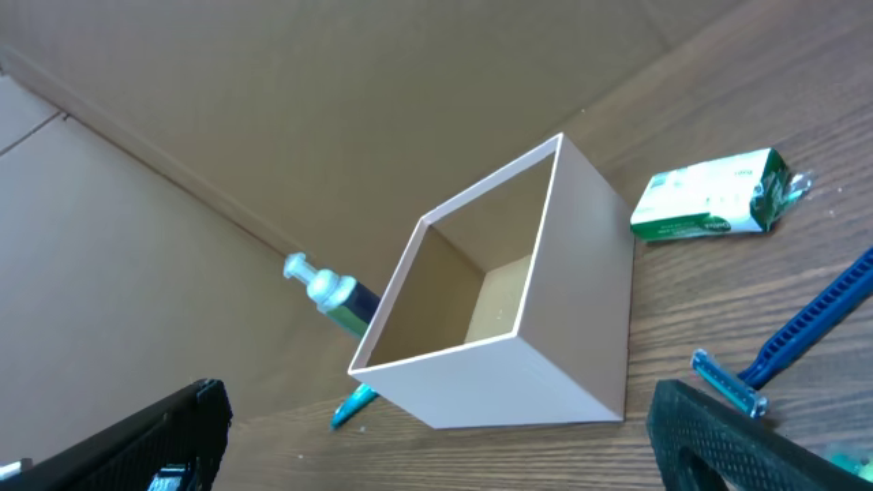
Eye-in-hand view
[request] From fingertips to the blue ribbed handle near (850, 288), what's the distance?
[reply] 0.242 m.
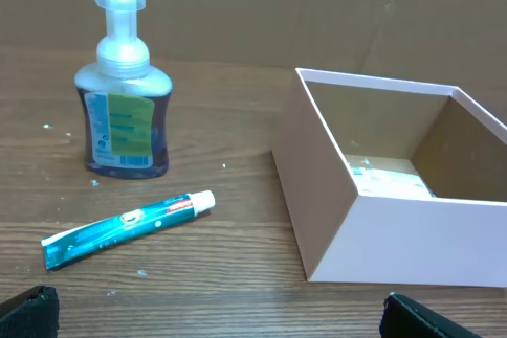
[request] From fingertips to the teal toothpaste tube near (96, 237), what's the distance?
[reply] 0.199 m.
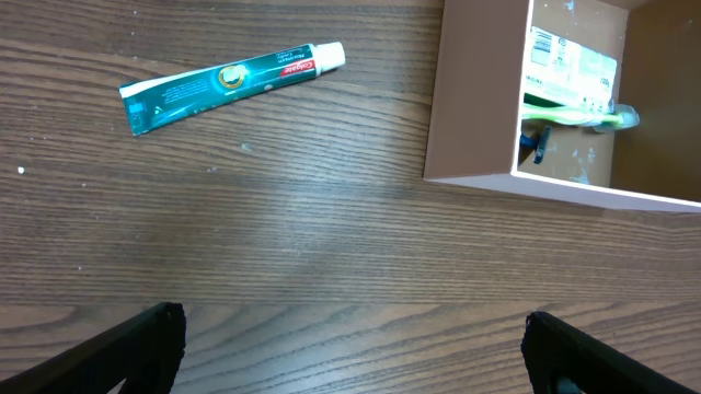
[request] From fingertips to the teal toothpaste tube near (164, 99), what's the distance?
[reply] 0.200 m.
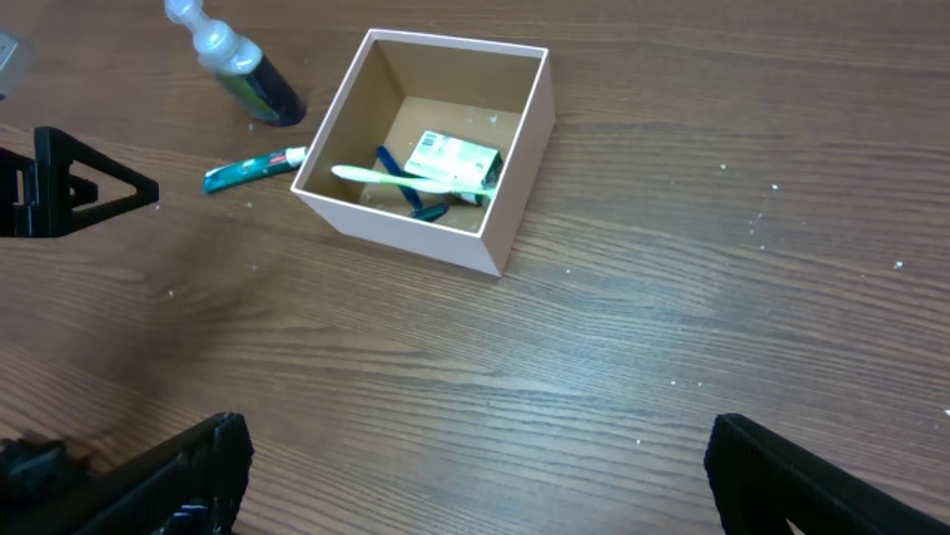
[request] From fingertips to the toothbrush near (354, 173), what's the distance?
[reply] 0.414 m.
